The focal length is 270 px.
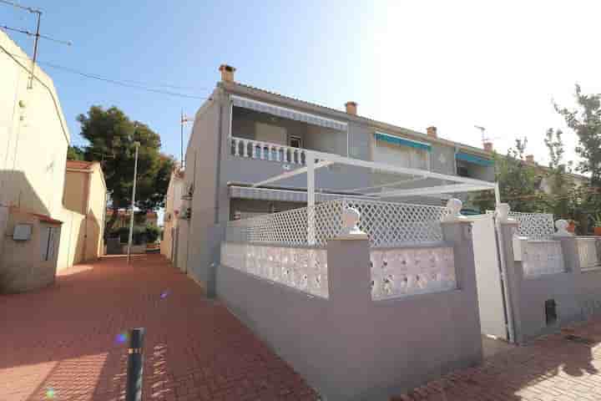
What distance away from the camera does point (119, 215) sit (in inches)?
1604

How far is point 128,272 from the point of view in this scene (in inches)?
633

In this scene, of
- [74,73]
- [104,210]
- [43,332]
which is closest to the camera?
[43,332]

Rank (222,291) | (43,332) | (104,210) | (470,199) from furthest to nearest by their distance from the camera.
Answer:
(104,210)
(470,199)
(222,291)
(43,332)

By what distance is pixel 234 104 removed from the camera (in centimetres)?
1079

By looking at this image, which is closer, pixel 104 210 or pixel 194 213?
pixel 194 213

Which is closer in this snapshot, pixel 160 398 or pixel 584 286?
pixel 160 398

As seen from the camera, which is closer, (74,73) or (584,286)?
(584,286)

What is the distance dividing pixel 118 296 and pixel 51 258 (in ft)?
15.7

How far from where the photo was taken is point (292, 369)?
460cm

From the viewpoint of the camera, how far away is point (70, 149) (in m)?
33.2

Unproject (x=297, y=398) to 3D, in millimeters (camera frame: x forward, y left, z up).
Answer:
(3789, 42, -2822)

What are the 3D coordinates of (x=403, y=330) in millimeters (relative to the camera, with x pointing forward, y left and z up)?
(3887, -1511, -1903)

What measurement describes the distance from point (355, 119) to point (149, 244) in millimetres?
34632

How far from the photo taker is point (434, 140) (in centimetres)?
1688

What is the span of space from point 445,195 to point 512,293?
1038 cm

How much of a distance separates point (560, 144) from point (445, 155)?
597 centimetres

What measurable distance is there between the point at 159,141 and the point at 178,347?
115ft

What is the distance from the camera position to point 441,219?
5.05 meters

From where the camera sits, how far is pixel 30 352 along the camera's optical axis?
17.4 feet

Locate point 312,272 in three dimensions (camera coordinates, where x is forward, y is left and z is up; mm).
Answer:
(4379, -200, -1193)

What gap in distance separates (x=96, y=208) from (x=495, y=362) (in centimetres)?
3067

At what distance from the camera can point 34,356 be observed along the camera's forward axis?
16.8 feet
